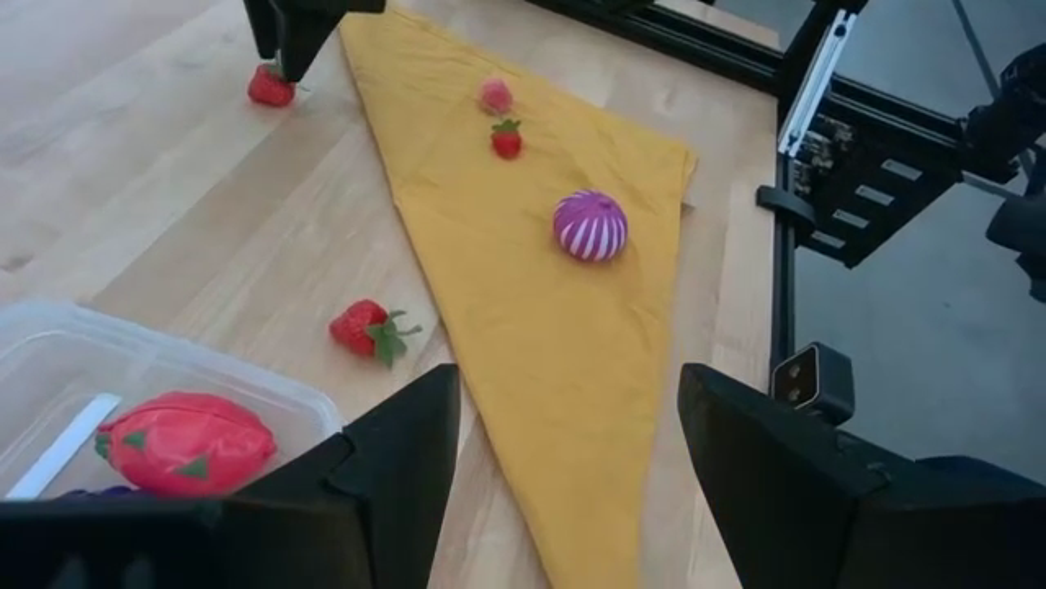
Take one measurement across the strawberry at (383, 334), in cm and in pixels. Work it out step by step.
Actual size ≈ 4.2 cm
Edges: (346, 310), (405, 349)
Size in pixels = √((405 − 346)² + (349 − 310)²) = 71 px
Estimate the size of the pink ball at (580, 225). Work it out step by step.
Actual size ≈ 5.2 cm
Edges: (554, 225), (626, 225)
Size in pixels = 626 − 554 = 72 px
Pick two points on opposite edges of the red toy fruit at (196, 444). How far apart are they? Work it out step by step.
Actual size ≈ 7.7 cm
Edges: (95, 444), (275, 444)
Size in pixels = 275 − 95 = 180 px
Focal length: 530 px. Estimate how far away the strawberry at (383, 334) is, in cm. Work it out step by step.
Distance = focal length × actual size ÷ size in pixels = 530 × 4.2 ÷ 71 = 31.4 cm
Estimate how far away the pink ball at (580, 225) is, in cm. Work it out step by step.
Distance = focal length × actual size ÷ size in pixels = 530 × 5.2 ÷ 72 = 38.3 cm
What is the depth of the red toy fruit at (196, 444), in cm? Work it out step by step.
Distance = focal length × actual size ÷ size in pixels = 530 × 7.7 ÷ 180 = 22.7 cm
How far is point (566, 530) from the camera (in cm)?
27.3
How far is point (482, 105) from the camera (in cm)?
48.3
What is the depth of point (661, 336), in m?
0.38
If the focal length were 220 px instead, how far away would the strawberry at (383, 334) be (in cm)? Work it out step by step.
Distance = focal length × actual size ÷ size in pixels = 220 × 4.2 ÷ 71 = 13.0 cm
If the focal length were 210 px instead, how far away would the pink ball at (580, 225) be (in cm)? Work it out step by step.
Distance = focal length × actual size ÷ size in pixels = 210 × 5.2 ÷ 72 = 15.2 cm
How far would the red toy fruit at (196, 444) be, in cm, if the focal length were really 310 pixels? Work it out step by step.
Distance = focal length × actual size ÷ size in pixels = 310 × 7.7 ÷ 180 = 13.3 cm
